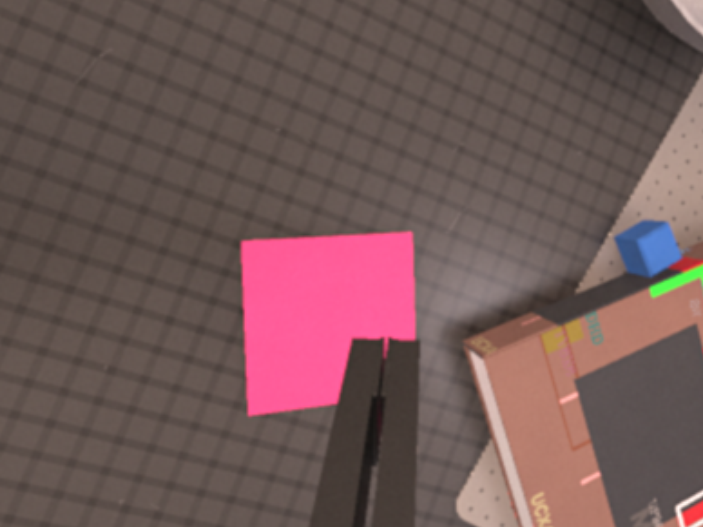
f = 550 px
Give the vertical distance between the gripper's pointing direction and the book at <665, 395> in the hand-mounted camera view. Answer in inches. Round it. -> 4 inches down
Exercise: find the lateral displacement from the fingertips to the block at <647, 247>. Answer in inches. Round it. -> 5 inches right
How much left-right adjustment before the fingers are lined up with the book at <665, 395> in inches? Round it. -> 5 inches right
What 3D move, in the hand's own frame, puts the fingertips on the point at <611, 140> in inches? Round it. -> 4 inches right, then 1 inch up, then 7 inches forward
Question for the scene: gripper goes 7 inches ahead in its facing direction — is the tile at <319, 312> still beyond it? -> No
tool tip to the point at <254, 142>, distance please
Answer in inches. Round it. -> 5 inches
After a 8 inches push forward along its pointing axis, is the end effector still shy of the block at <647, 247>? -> No
